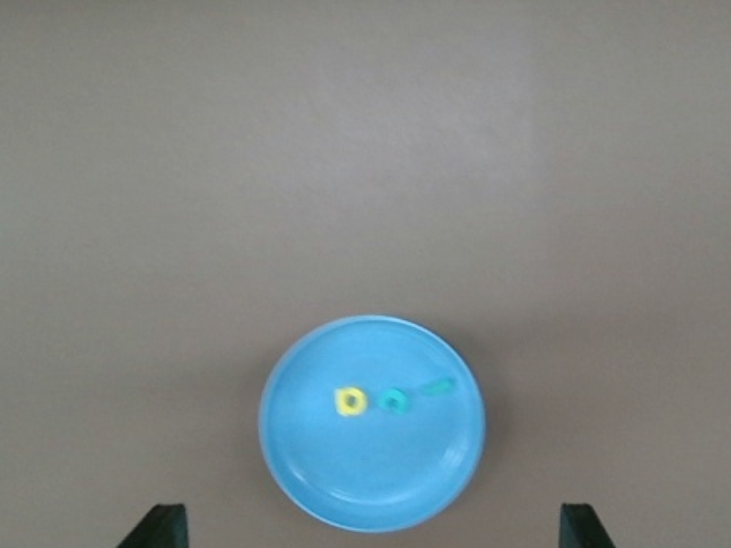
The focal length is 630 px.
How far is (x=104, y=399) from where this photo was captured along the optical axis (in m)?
0.594

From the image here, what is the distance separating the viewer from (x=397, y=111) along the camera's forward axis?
55.9 centimetres

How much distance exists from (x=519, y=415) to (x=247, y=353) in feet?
0.844

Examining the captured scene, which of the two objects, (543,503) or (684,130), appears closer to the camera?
(684,130)

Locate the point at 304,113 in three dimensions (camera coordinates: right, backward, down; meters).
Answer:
(-0.053, -0.564, -0.142)

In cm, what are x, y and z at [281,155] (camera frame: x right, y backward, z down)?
(-7.3, -56.8, -10.5)

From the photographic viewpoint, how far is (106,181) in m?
0.577

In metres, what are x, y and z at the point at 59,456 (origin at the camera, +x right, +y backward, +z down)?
(-0.281, -0.600, 0.168)

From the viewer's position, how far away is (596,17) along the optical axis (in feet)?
1.785

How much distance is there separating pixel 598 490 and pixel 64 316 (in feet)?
1.709

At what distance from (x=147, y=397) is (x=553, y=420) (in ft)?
1.234

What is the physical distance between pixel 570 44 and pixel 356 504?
0.459 metres

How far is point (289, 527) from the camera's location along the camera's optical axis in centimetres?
59.6

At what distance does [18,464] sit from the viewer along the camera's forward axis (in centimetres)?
60.3

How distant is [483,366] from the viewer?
576 millimetres

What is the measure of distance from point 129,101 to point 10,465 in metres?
0.351

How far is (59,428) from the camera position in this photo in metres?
0.598

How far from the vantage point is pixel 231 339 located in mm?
584

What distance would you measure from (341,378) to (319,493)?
0.109 meters
